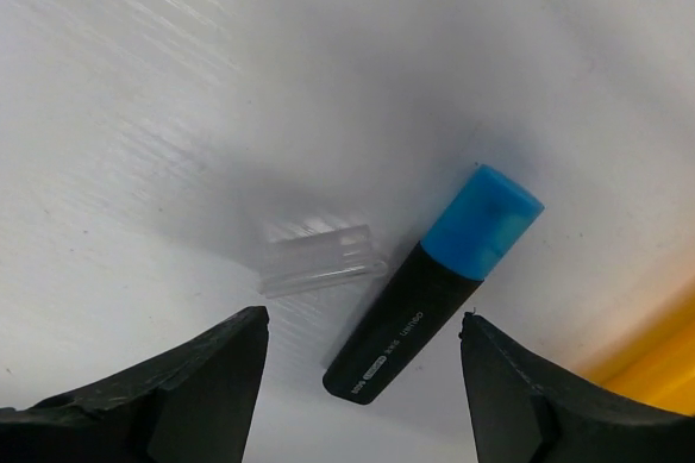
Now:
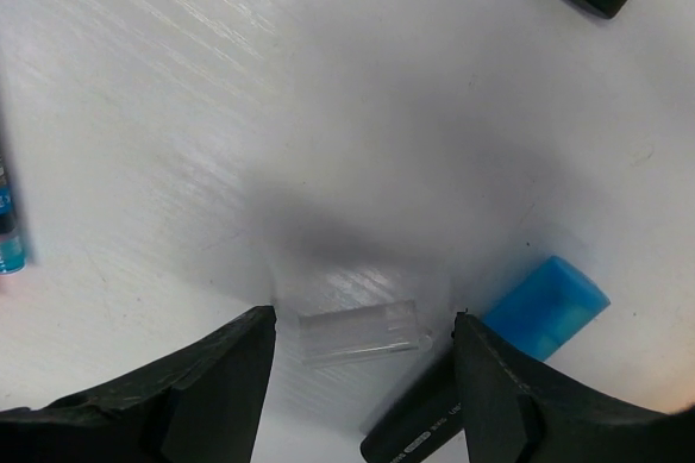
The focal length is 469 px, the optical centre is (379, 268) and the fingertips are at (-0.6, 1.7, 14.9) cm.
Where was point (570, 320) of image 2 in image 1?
[508, 230]
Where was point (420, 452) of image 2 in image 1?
[379, 379]
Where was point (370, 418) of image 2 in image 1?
[330, 350]
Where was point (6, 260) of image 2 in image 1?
out of view
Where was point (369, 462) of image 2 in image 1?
[332, 393]
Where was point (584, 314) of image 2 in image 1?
[521, 222]
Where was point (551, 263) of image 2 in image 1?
[483, 172]
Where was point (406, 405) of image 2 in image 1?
[363, 331]
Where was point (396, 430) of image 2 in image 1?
[355, 358]
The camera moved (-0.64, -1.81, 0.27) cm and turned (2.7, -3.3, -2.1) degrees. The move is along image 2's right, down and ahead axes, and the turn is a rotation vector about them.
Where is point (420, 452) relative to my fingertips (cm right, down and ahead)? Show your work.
Match in image 1: (379, 379)
Lens distortion: small
Without the rotation = (379, 379) rotated by (-2.7, 3.3, 2.1) degrees = (402, 403)
Parallax in y = 403 - 452 = -49 px
Pixels from centre = 403 - 268 = 135 px
Depth = (focal length · move down - pixels from centre · move ahead) / parallax = (469 · (-1.81) - 135 · 0.27) / (-49) = (-848.89 - 36.45) / (-49) = -885.34 / (-49) = 18.1 cm
Right of the camera = (x - centre x) · depth / focal length = (420 - 379) · 18.1 / 469 = 1.6 cm
Down from the camera = (y - centre y) · depth / focal length = (452 - 268) · 18.1 / 469 = 7.1 cm
From the fingertips = (right, down, depth) - fingertips = (1.6, 7.1, 18.1) - (-0.6, 1.7, 14.9) = (2.2, 5.4, 3.2) cm
Between the fingers? no
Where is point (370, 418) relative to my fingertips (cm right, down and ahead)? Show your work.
Match in image 1: (330, 350)
Lens distortion: small
Without the rotation = (330, 350) rotated by (-2.7, 3.3, 2.1) degrees = (353, 371)
Parallax in y = 371 - 418 = -47 px
Pixels from centre = 371 - 268 = 103 px
Depth = (focal length · move down - pixels from centre · move ahead) / parallax = (469 · (-1.81) - 103 · 0.27) / (-47) = (-848.89 - 27.81) / (-47) = -876.7 / (-47) = 18.7 cm
Right of the camera = (x - centre x) · depth / focal length = (370 - 379) · 18.7 / 469 = -0.4 cm
Down from the camera = (y - centre y) · depth / focal length = (418 - 268) · 18.7 / 469 = 6.0 cm
From the fingertips = (right, down, depth) - fingertips = (-0.4, 6.0, 18.7) - (-0.6, 1.7, 14.9) = (0.2, 4.3, 3.8) cm
Between the fingers? no
